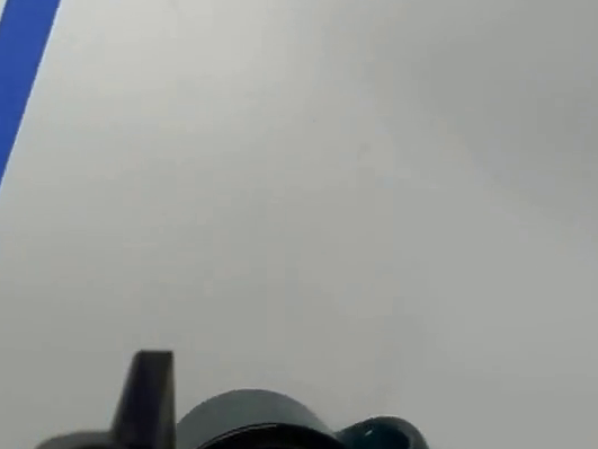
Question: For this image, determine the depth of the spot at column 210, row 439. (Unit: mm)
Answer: 323 millimetres

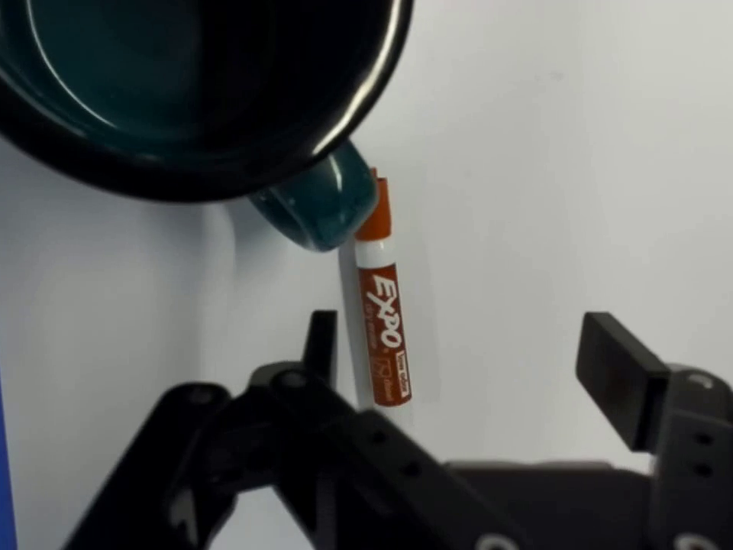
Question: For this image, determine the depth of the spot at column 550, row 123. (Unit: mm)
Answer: 266 millimetres

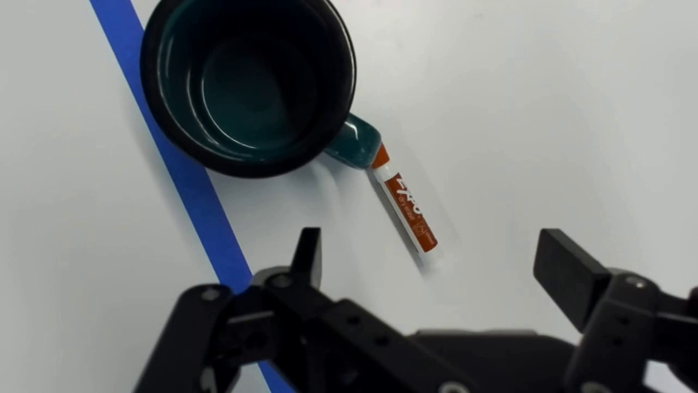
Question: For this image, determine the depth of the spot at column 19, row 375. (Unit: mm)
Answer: 283 millimetres

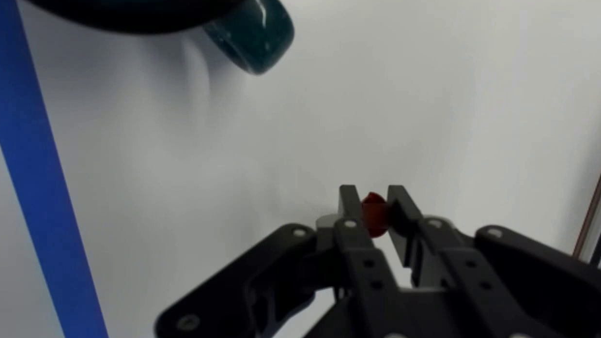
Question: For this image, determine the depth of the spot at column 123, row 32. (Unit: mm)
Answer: 110 millimetres

